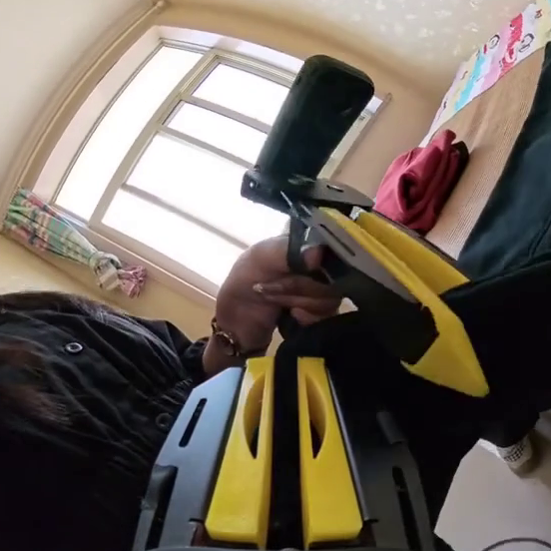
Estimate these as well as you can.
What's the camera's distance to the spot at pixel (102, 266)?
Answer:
1524 mm.
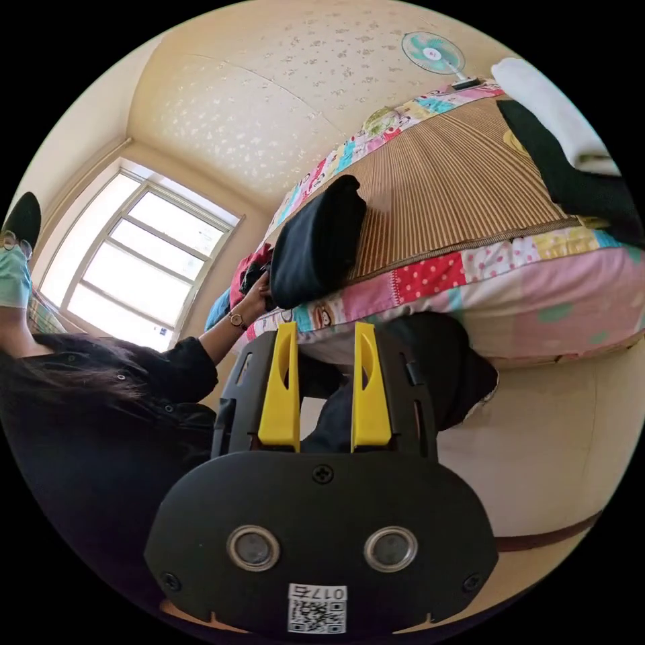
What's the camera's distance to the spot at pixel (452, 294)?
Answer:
213 mm.
